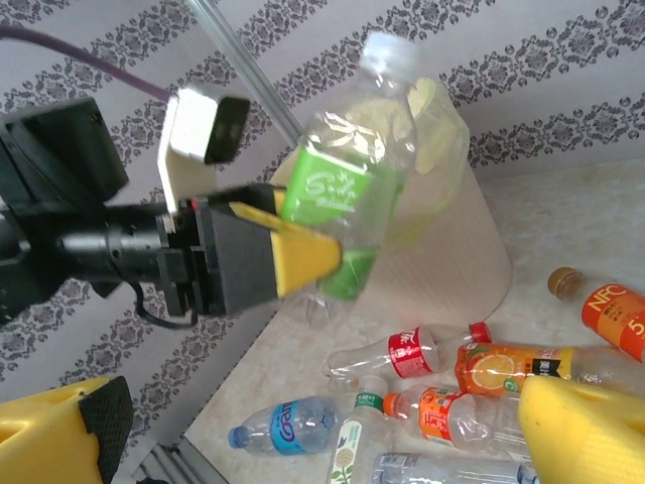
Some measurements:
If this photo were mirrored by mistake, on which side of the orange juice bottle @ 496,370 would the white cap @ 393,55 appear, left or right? right
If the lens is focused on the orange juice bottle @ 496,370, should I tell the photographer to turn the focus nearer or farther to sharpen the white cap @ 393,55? nearer
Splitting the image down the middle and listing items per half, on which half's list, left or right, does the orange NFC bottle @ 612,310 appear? right
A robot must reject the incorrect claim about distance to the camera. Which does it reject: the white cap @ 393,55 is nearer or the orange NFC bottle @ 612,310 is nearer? the orange NFC bottle is nearer
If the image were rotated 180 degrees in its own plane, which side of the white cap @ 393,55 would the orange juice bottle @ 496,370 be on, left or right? left
